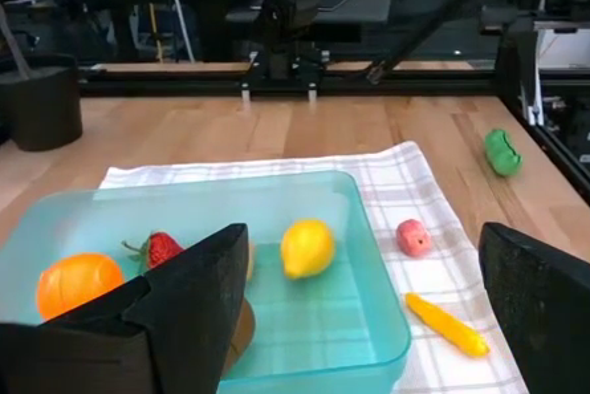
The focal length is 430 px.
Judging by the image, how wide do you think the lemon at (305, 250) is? approx. 0.042 m
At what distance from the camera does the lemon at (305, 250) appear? approx. 0.332 m
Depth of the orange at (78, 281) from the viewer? approx. 0.289 m
